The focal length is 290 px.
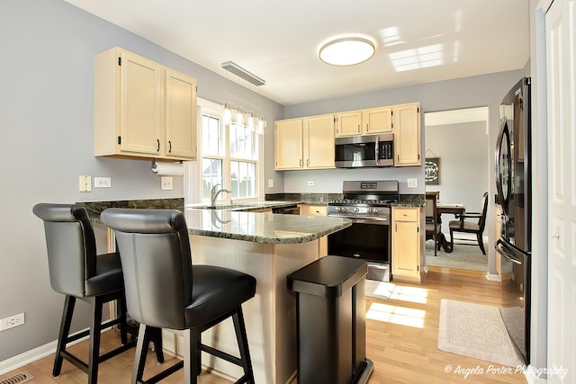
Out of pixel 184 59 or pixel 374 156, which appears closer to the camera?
pixel 184 59

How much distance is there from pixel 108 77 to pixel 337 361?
2494mm

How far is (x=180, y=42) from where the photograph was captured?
9.21ft

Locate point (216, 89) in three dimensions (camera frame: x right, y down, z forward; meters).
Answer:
(-0.89, -1.27, 3.57)

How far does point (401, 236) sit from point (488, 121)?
72.7 inches

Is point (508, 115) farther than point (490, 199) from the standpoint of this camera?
No

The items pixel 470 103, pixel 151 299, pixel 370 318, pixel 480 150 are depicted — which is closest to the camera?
pixel 151 299

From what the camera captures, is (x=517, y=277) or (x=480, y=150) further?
(x=480, y=150)

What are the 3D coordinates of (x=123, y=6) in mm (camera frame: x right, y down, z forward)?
(-1270, -1433, 2232)

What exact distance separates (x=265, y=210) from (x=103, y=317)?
1.92m

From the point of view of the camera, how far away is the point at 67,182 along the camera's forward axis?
7.09 feet

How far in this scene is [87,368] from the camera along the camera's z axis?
5.25 feet

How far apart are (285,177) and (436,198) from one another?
2.52 meters

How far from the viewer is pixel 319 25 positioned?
8.25 ft

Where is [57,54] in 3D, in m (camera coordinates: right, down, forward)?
(-1.69, -1.01, 2.12)

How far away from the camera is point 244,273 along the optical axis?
149 cm

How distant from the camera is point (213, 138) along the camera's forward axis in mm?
3664

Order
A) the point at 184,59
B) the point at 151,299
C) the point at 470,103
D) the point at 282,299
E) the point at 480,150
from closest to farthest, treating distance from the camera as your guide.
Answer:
1. the point at 151,299
2. the point at 282,299
3. the point at 184,59
4. the point at 470,103
5. the point at 480,150

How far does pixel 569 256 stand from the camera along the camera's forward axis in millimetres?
1264

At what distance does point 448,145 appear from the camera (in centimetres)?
671

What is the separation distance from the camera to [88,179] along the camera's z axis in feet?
7.50

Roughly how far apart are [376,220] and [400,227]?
11.8 inches

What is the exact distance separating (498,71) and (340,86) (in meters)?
1.92
